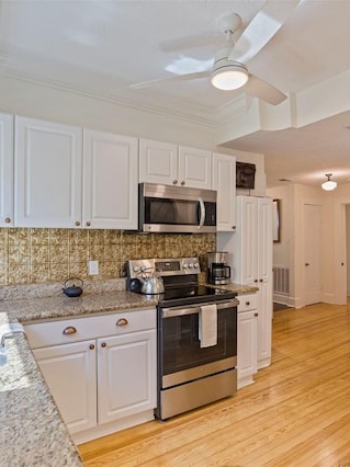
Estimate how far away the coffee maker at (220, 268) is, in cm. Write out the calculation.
Edge pixels: (219, 251), (219, 284)
True size ~ 34.2 cm
Apparent size = 284 - 251 = 33 px
Focal length ~ 310 px
Depth = focal length * true size / apparent size = 310 * 34.2 / 33 = 321.3 cm
